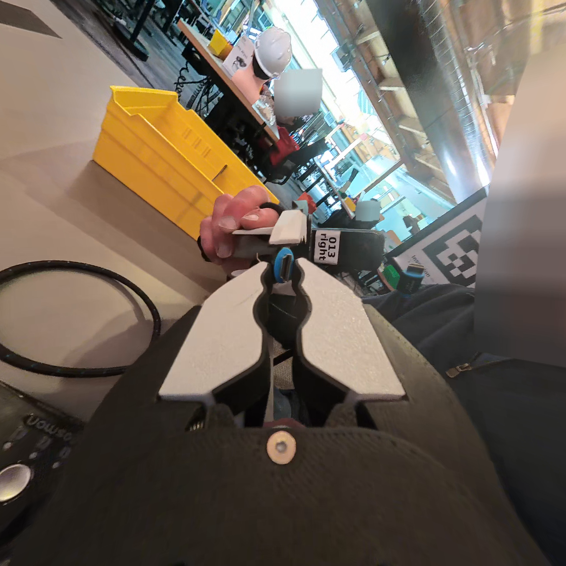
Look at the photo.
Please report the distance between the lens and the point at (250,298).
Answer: Roughly 0.10m.
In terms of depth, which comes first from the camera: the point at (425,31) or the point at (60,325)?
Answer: The closer one is the point at (60,325).
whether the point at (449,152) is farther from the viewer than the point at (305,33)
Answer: no
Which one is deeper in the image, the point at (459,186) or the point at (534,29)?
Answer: The more distant is the point at (459,186).
